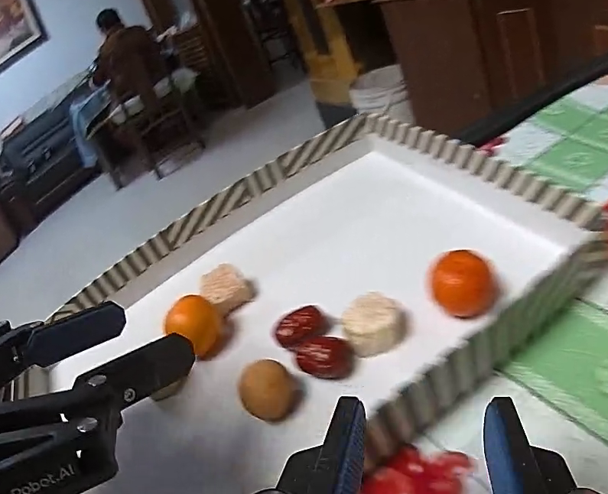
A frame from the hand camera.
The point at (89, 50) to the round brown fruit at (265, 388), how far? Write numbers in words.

Seventeen feet.

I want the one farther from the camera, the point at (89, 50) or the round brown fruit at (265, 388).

The point at (89, 50).

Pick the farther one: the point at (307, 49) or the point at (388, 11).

The point at (307, 49).

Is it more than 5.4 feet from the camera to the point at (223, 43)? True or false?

True.

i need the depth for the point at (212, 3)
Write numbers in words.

Eleven feet.

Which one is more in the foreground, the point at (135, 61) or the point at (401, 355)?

The point at (401, 355).

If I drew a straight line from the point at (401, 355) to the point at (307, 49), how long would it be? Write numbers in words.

Seven feet.

